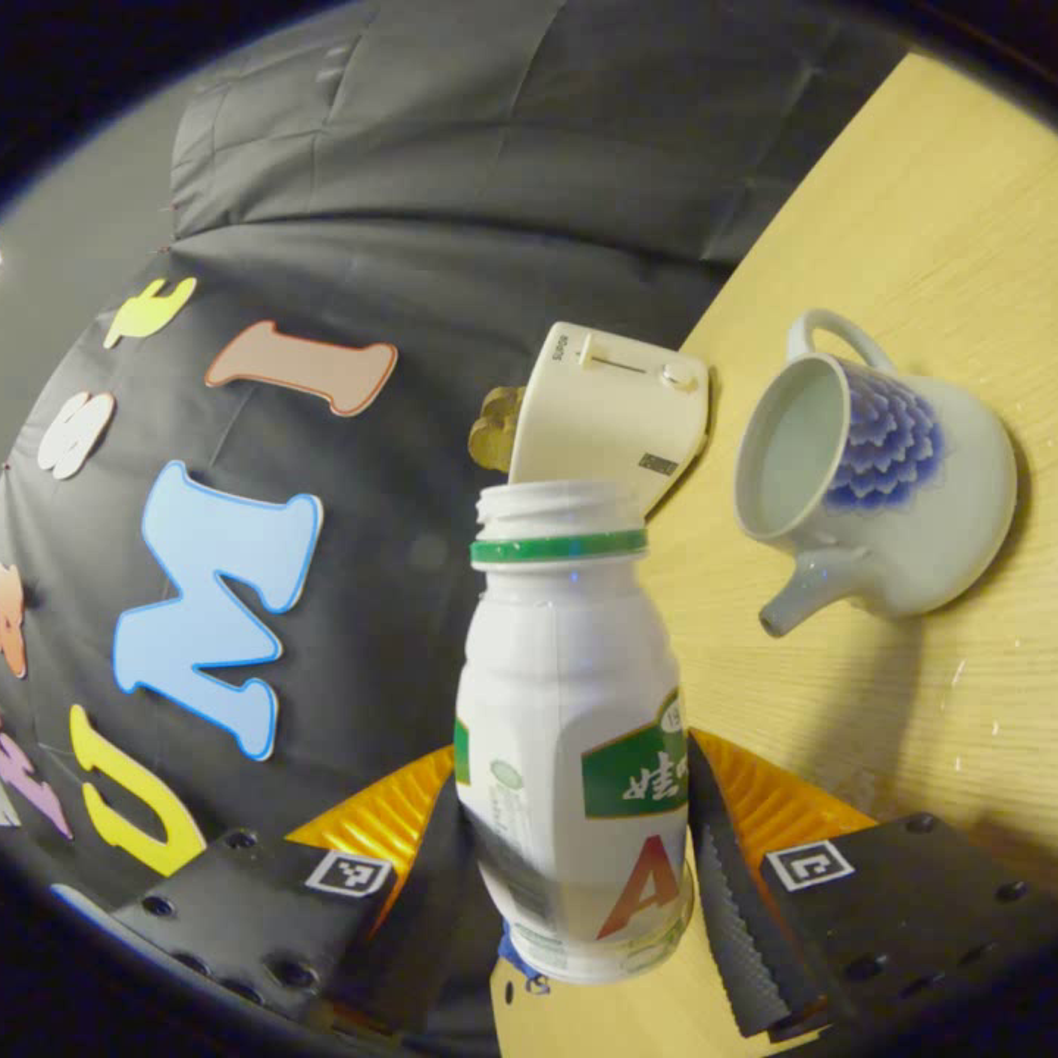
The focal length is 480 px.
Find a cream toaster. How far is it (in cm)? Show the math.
Position in the image: (606, 412)
Edge pixels: (523, 397), (705, 447)
Span in the image = sqrt((705 - 523)**2 + (447 - 397)**2) = 189 px
Physical span ~ 16.1 cm
Depth = focal length * physical span / span in the image = 480 * 16.1 / 189 = 40.9 cm
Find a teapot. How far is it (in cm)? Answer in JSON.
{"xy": [877, 478], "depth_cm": 9.6}
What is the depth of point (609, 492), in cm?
9.5
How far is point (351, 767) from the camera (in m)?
0.452
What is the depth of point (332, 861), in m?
0.057
